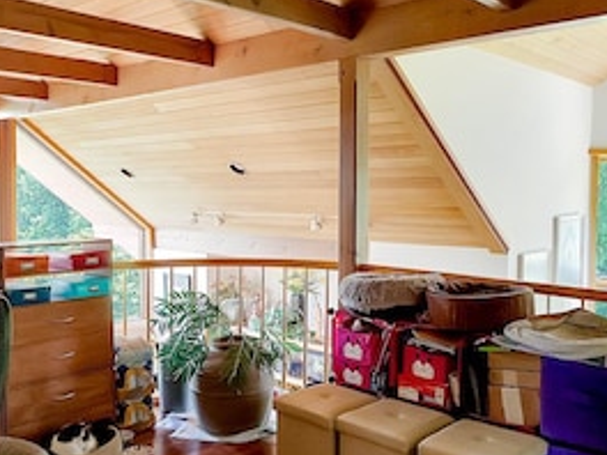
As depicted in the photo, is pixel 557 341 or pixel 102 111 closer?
pixel 557 341

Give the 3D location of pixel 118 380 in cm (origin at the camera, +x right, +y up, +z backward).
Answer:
(-106, -87, -368)

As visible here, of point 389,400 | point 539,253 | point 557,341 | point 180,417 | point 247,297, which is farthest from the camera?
point 539,253

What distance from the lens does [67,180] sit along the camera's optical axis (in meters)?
7.69

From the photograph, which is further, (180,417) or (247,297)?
(247,297)

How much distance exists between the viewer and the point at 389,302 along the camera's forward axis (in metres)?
3.07

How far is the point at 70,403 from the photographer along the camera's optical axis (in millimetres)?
3440

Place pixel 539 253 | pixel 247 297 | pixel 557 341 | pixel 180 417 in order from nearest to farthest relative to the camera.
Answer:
pixel 557 341 < pixel 180 417 < pixel 247 297 < pixel 539 253

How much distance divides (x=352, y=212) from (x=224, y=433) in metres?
1.40

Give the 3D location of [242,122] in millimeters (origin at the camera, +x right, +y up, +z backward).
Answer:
(-488, 820, -5065)

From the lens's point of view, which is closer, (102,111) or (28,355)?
(28,355)

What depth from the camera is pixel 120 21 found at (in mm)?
3524

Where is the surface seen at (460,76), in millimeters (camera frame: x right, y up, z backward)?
(1099, 1063, -4607)

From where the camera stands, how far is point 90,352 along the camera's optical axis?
139 inches

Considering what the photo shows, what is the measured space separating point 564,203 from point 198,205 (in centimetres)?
387

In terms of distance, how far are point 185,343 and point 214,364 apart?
21cm

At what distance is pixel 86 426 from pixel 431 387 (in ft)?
5.61

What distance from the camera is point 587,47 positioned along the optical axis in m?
6.18

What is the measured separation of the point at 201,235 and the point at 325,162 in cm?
295

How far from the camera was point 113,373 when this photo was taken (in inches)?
143

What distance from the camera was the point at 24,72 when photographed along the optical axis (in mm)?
3811

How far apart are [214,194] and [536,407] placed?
456 centimetres

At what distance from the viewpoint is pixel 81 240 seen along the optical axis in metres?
3.65
